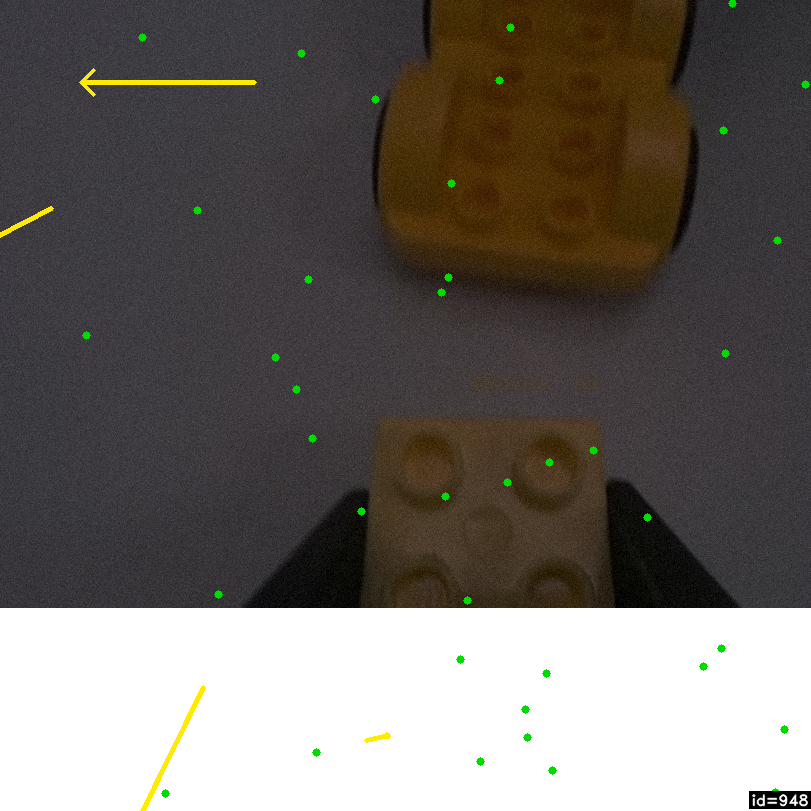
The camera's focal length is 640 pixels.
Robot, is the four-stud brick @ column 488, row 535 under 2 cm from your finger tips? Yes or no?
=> yes
